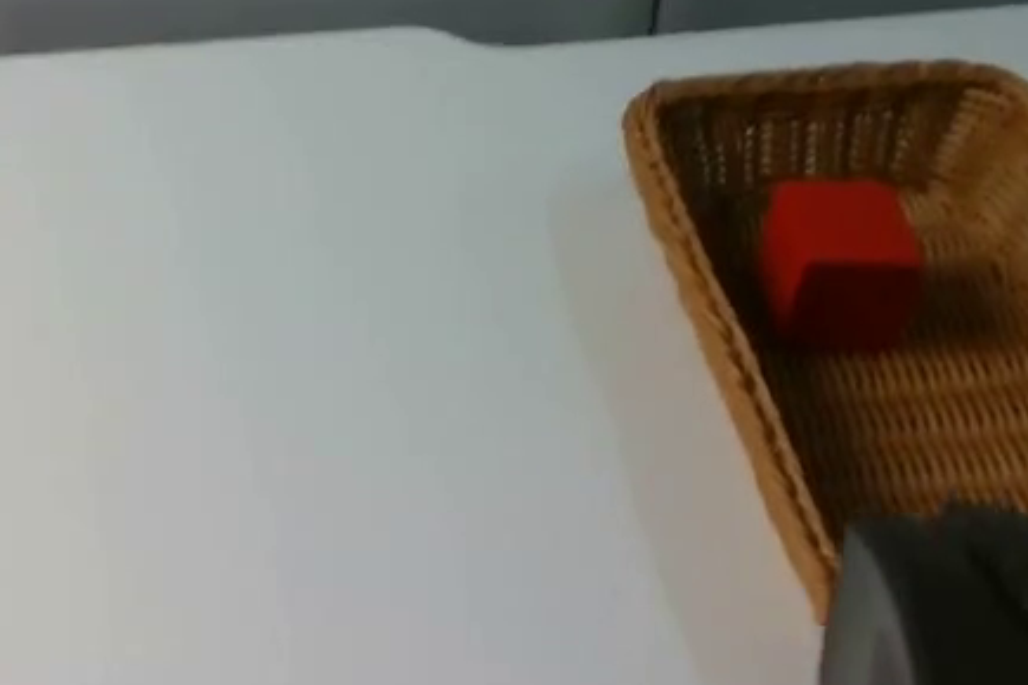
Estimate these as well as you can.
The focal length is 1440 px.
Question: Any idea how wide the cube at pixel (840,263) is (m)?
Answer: 0.065 m, roughly.

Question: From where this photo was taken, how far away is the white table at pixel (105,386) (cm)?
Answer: Around 61.0 cm.

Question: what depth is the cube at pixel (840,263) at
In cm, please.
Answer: Looks like 58.4 cm.

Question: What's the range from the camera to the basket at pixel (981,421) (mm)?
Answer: About 591 mm.

